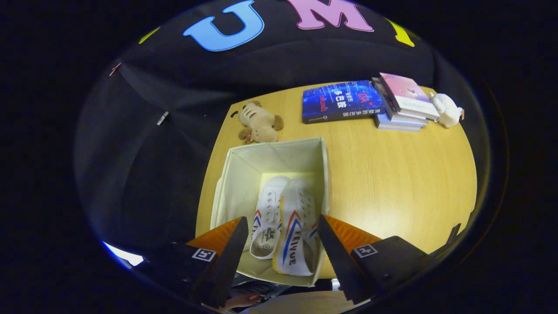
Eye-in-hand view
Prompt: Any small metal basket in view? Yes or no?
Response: no

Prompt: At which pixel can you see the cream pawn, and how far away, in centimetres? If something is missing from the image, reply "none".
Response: none

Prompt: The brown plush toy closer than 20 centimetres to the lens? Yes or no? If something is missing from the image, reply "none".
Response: no

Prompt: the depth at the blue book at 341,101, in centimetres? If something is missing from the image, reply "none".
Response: 38.9 centimetres

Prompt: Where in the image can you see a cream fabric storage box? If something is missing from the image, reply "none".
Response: 243,166

